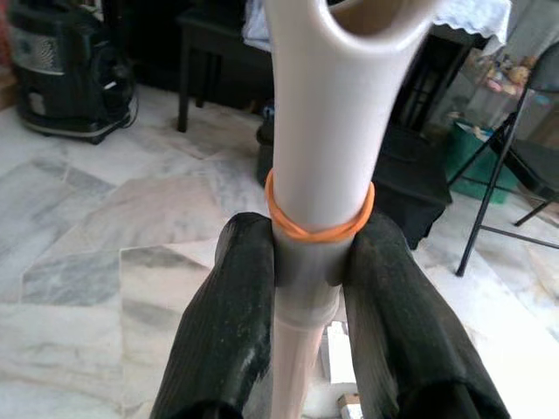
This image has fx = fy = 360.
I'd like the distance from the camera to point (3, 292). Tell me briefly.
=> Looking through the camera, point (3, 292) is about 82.2 cm away.
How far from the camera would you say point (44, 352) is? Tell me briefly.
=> Judging by eye, point (44, 352) is 75.2 cm from the camera.
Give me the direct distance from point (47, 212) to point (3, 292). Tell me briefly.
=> Point (47, 212) and point (3, 292) sit about 26.2 cm from each other.
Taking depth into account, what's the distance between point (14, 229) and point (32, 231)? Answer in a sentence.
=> Point (32, 231) lies at a distance from point (14, 229) of about 4.5 cm.
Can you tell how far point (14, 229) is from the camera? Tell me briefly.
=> The image puts point (14, 229) at a depth of 94.4 cm.
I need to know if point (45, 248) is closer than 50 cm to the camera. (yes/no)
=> No
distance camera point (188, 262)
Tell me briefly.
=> Point (188, 262) is at a depth of 100.0 cm.
